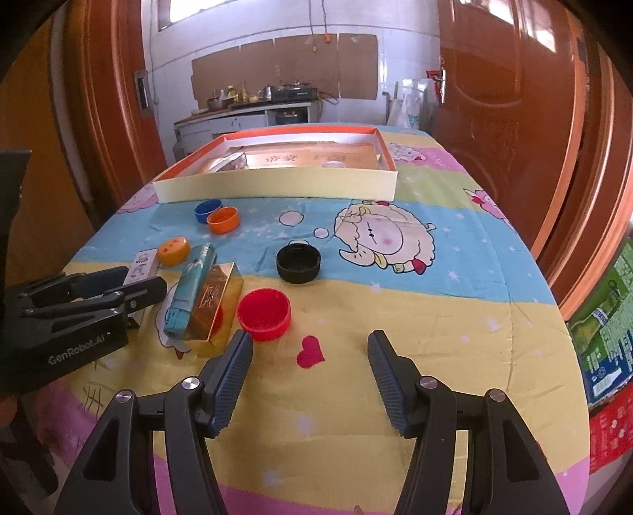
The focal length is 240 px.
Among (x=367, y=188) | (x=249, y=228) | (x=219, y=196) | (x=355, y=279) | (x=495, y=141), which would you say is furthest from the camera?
(x=495, y=141)

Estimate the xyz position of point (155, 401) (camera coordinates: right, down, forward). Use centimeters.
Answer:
(-5.4, 4.5, 6.3)

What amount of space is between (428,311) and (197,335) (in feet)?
0.436

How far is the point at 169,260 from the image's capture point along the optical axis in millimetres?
175

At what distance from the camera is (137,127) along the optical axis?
290mm

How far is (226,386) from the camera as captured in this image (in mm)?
77

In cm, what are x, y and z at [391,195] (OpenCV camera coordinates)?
(8.0, -7.6, 23.0)

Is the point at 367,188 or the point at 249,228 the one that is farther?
the point at 367,188

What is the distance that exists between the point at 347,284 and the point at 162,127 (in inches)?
120.34

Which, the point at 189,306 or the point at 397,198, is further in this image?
the point at 397,198

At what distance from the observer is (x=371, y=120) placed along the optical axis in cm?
180.8

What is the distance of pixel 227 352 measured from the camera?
0.093 metres

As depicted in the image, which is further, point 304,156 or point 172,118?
point 172,118

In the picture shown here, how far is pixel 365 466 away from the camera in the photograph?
0.078 m

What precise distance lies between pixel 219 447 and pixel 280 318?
7.8 centimetres

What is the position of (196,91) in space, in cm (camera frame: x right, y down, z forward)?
(-118.1, -182.3, 176.7)

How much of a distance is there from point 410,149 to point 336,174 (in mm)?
260

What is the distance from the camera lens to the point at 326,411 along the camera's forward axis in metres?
0.099

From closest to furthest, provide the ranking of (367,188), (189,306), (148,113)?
(189,306)
(367,188)
(148,113)

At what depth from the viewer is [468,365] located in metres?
0.108

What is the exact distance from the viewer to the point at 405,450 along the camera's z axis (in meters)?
0.081

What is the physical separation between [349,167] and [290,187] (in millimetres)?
102

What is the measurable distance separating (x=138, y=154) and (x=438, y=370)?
0.499 m
